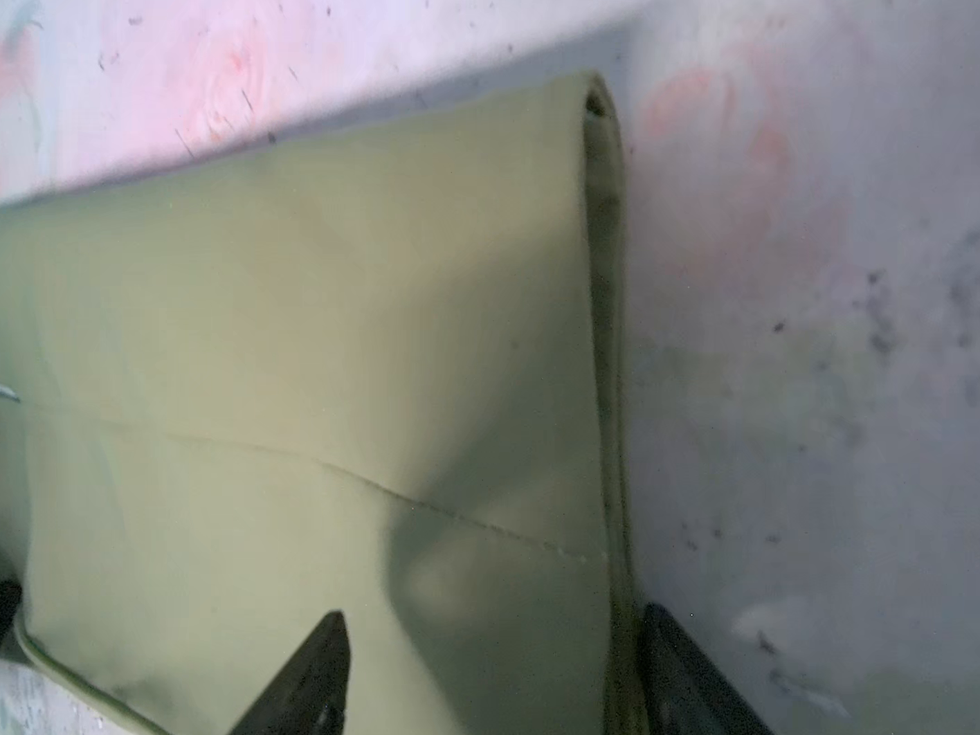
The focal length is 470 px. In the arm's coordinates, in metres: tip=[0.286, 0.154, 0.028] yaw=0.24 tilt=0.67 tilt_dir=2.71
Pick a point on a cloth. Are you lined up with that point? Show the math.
Cloth: pixel (299, 342)
Going straight down, the gripper lands at: (524, 583)
Gap right in the picture ≈ -0.055 m
Gap up in the picture ≈ 0.053 m
Picture right, in the arm's axes = (cos(yaw), sin(yaw)) = (cos(0.24), sin(0.24)) = (0.971, 0.238)
Picture up, in the arm's axes = (-sin(yaw), cos(yaw)) = (-0.238, 0.971)
Move = gap right × picture right + gap up × picture up = -0.055 × (0.971, 0.238) + 0.053 × (-0.238, 0.971) = (-0.066, 0.038) m
Goal = tip + move = (0.286, 0.154) + (-0.066, 0.038) = (0.220, 0.192) m
Distance to move = √((-0.066)² + 0.038²) = 0.076 m
Lined up (within 0.02 m)? 0.076 ≥ 0.02, so no
